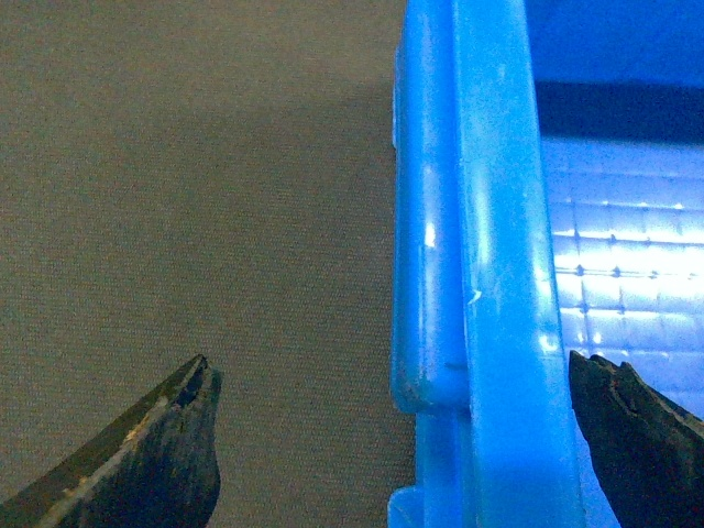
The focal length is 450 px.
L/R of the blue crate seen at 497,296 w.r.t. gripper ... right
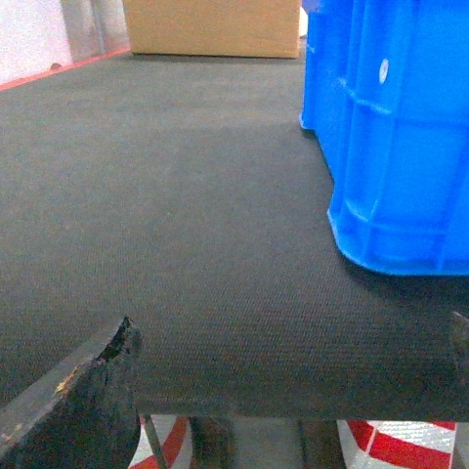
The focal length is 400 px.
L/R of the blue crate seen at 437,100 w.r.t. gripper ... right
